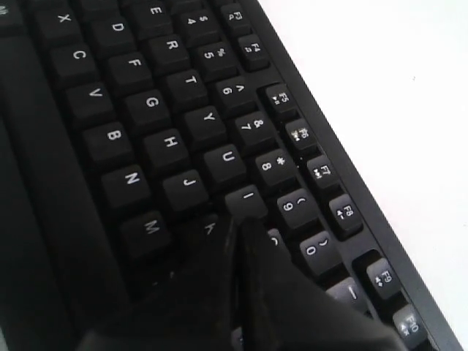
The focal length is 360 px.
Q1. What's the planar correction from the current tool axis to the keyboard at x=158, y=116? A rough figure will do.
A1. You'd move 0.03 metres left and 0.04 metres up.

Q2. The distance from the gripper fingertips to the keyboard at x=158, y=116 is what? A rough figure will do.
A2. 0.07 metres away.

